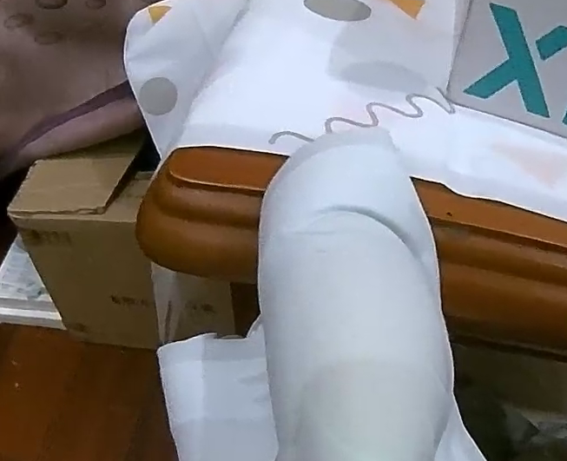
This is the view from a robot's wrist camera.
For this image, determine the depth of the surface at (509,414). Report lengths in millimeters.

307 mm

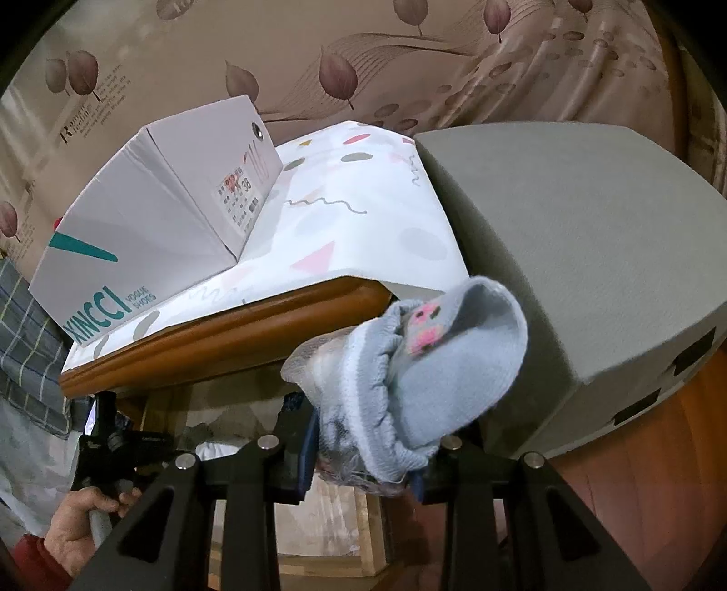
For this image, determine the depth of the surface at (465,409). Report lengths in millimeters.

61 mm

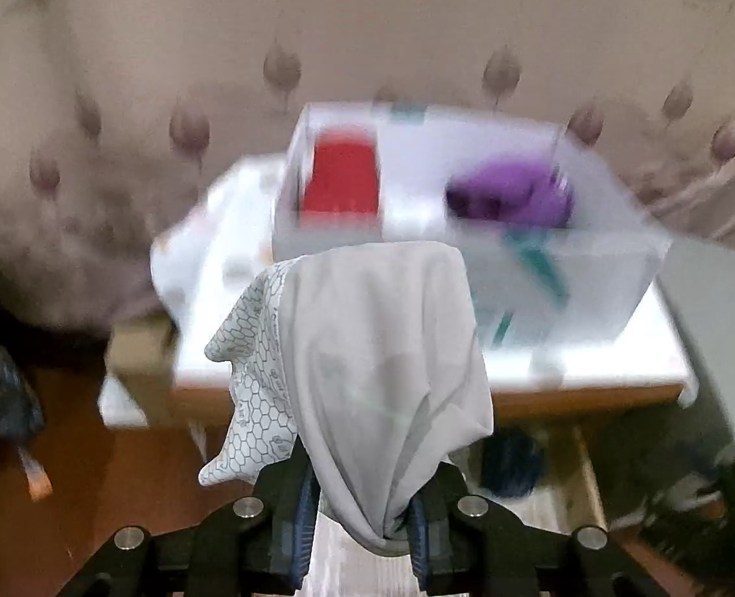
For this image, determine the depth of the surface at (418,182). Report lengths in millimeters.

445 mm

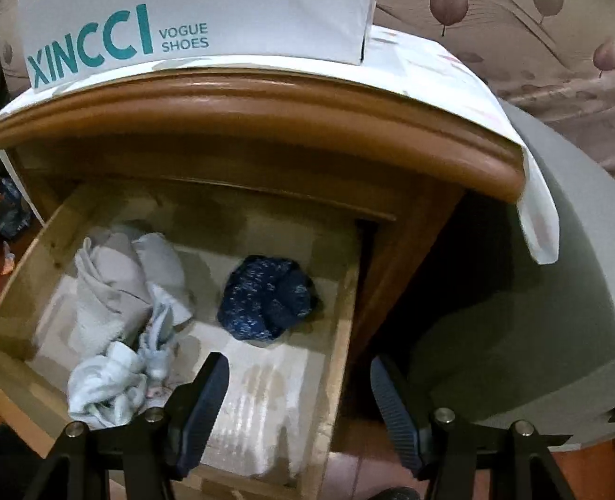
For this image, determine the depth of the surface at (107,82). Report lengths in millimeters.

112 mm

